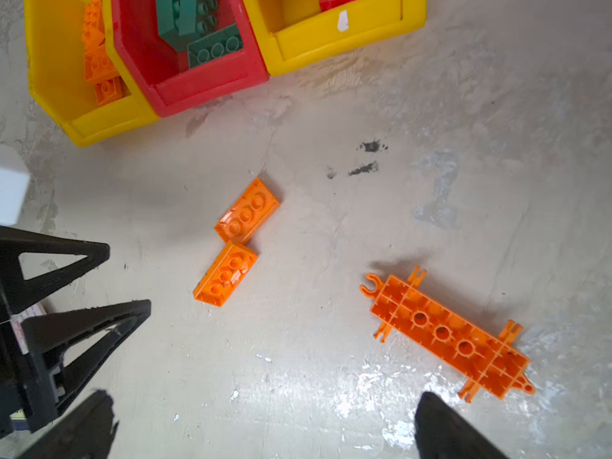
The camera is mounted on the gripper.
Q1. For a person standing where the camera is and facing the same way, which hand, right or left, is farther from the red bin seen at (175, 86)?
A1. right

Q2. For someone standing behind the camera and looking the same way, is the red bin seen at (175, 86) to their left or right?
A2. left

